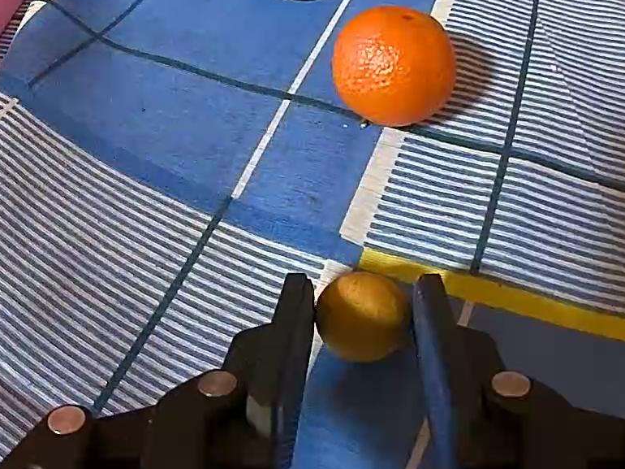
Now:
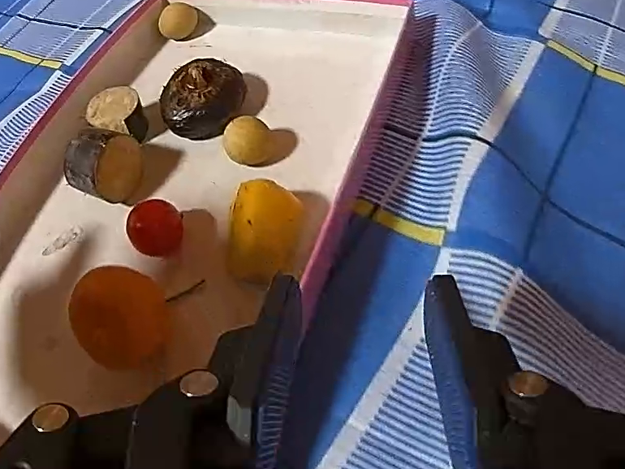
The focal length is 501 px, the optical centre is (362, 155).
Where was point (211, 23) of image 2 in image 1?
out of view
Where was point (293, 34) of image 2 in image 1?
out of view
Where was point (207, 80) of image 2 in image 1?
out of view
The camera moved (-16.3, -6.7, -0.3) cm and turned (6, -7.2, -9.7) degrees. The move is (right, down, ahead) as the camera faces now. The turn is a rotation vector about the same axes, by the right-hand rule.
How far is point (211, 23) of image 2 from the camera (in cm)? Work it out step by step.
In image 1: out of view, so can't triangulate
Estimated depth: about 33.3 cm
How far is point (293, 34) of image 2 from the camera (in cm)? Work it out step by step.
In image 1: out of view, so can't triangulate
Estimated depth: about 31.4 cm
